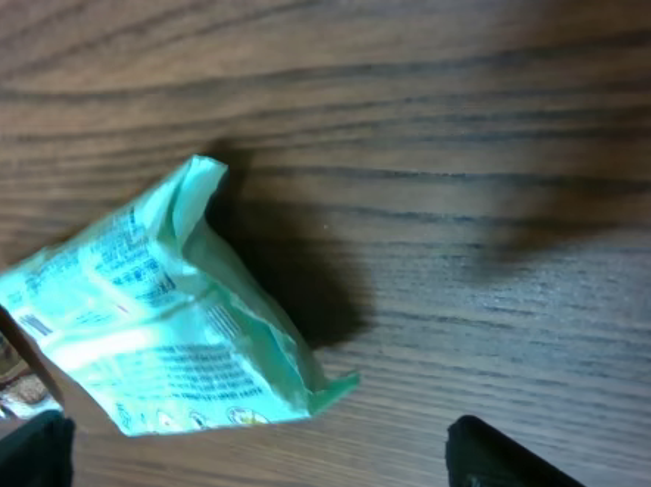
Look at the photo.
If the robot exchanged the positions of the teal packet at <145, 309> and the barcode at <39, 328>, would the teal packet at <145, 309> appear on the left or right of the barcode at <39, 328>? left
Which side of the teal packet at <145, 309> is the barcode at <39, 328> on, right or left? left
